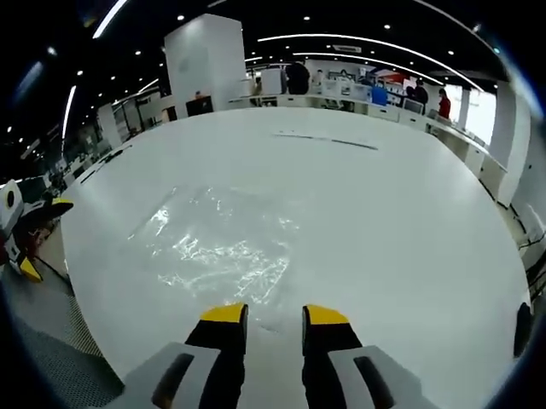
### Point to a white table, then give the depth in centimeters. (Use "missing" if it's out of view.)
(409,222), 19.6 cm

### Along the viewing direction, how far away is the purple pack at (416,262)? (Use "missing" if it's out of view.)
missing

